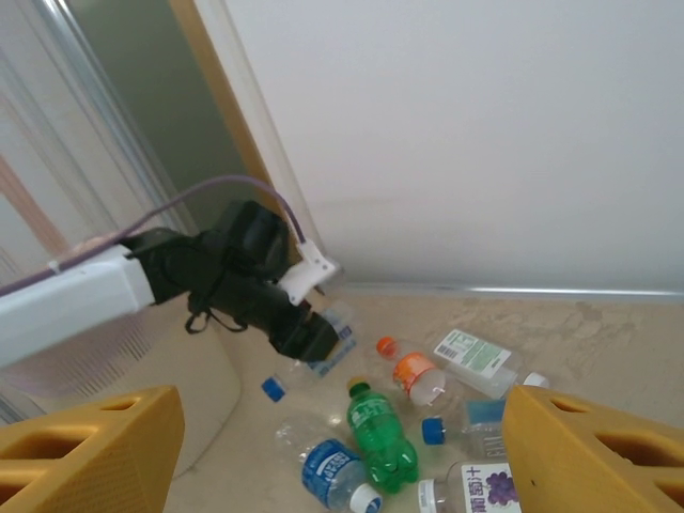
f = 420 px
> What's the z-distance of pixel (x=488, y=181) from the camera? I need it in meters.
It's 0.694 meters away.
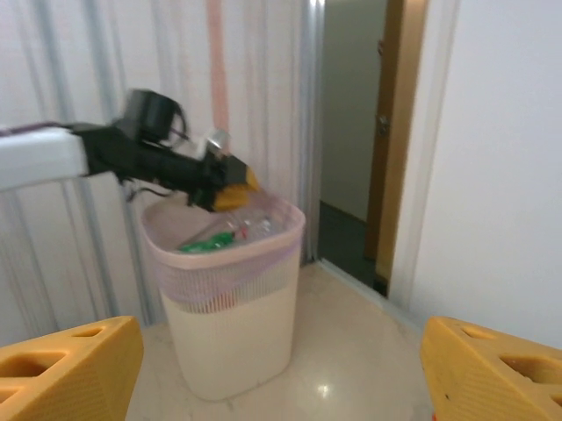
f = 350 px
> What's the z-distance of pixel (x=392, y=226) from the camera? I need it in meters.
It's 0.860 meters away.
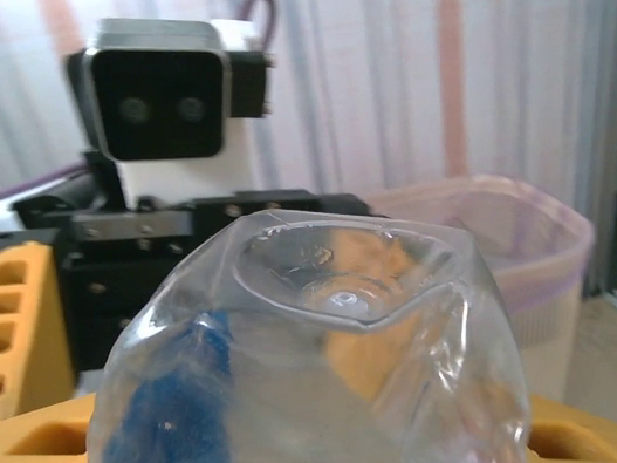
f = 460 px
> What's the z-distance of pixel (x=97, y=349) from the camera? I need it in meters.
It's 0.179 meters away.
